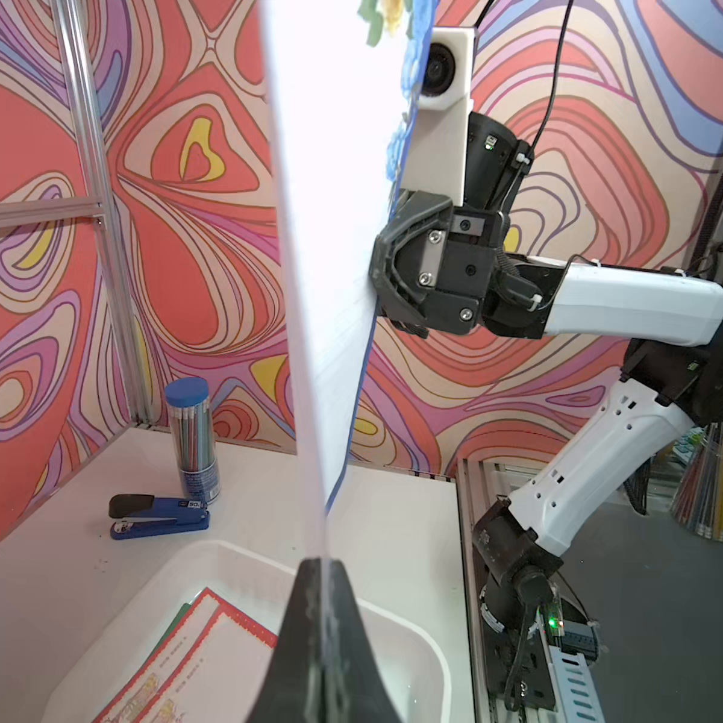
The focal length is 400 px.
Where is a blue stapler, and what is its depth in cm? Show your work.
Pixel: (147, 516)
Edges: (110, 516), (209, 516)
Apparent size = 209 − 110 = 99 px
Real size ≈ 15.3 cm
Distance from the camera = focal length × real size / apparent size = 400 × 15.3 / 99 = 61.8 cm
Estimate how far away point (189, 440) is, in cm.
65.5
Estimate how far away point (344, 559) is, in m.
0.60
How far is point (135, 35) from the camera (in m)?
0.68
